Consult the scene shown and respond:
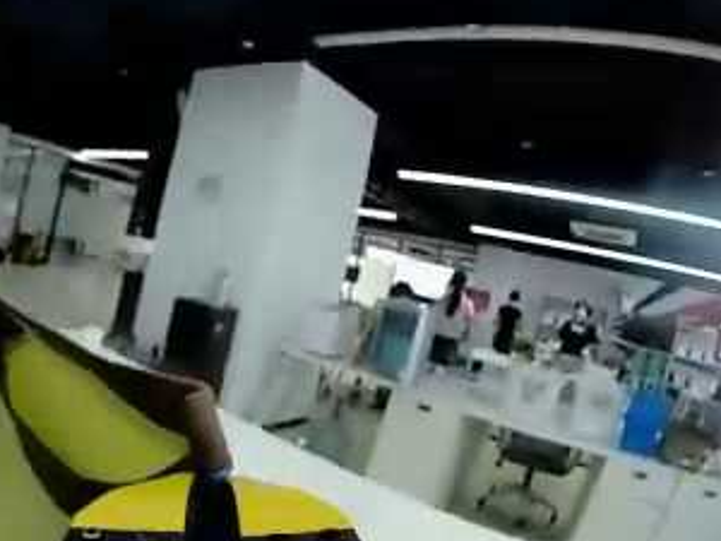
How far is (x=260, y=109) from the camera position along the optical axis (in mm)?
3222

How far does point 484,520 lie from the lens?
9.395 ft

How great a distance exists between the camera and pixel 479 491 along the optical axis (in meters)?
3.246

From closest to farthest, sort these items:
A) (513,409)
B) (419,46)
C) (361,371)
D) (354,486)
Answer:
(354,486), (513,409), (361,371), (419,46)

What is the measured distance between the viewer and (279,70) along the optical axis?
10.451ft

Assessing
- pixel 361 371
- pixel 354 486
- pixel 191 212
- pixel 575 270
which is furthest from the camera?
pixel 575 270

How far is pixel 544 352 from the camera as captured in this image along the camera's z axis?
560.6 cm

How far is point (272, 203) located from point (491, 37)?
167.9cm

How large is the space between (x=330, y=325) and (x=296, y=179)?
38.69 inches

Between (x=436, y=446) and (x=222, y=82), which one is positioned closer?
(x=436, y=446)

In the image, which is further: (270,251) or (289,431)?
(289,431)

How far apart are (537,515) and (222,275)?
2650 mm

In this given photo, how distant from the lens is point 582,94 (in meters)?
3.315

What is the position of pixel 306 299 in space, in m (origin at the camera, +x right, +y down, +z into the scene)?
(-0.377, 0.201, 3.551)

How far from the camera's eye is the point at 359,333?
2971 mm

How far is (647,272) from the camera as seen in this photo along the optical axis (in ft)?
22.856

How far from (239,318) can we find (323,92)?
5.334 feet

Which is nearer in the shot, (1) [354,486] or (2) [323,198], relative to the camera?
(1) [354,486]

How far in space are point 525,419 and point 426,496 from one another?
2.070ft

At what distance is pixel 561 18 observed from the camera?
2.536 metres

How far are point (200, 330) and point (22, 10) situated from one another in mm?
2847

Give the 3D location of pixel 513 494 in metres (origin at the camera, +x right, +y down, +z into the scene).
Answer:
(1.158, 1.525, 3.238)

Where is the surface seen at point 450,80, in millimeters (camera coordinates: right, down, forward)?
(720, -1355, 3530)
